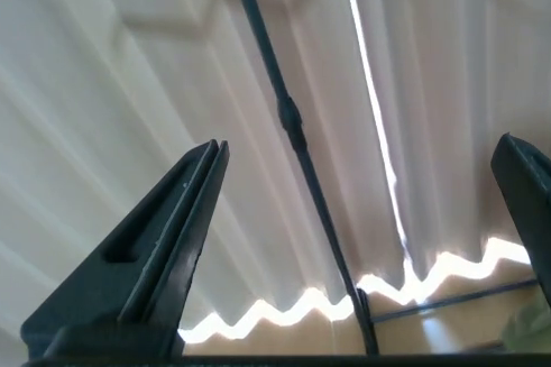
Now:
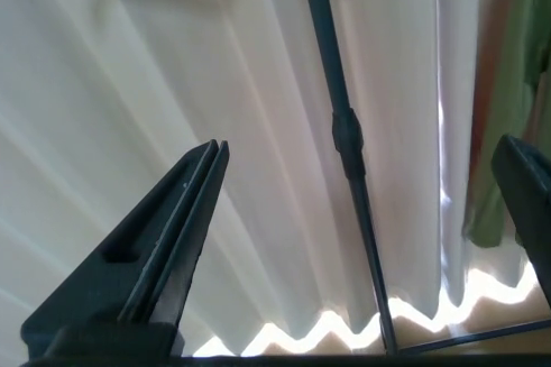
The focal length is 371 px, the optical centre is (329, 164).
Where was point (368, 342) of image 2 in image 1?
[346, 315]
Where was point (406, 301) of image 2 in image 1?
[378, 276]
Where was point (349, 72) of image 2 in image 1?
[304, 78]
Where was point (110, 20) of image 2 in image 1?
[124, 47]
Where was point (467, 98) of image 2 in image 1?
[394, 94]
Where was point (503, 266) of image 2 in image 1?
[464, 244]
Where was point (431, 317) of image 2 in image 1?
[399, 288]
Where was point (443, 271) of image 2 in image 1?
[406, 247]
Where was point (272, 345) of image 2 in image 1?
[262, 319]
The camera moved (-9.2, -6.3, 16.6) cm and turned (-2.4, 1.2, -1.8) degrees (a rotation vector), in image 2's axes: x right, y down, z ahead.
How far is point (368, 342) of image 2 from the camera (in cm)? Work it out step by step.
In image 1: (346, 315)
Lens distortion: small
Without the rotation = (346, 315) rotated by (2.4, -1.2, 1.8) degrees = (334, 297)
Disparity in y = 297 − 342 = -45 px
Pixels from centre = 297 − 164 = 133 px
Depth = (focal length × move down − pixels from centre × move ahead) / disparity = (371 × (-6.3) − 133 × 16.6) / (-45) = (-2337.3 − 2207.8) / (-45) = -4545.1 / (-45) = 101.0 cm
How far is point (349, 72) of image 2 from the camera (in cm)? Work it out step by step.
In image 1: (304, 78)
Lens distortion: small
Without the rotation = (304, 78) rotated by (2.4, -1.2, 1.8) degrees = (299, 60)
Disparity in x = 299 − 349 = -50 px
Pixels from centre = 299 − 329 = -30 px
Depth = (focal length × move right − pixels from centre × move ahead) / disparity = (371 × (-9.2) − (-30) × 16.6) / (-50) = (-3413.2 − (-498)) / (-50) = -2915.2 / (-50) = 58.3 cm
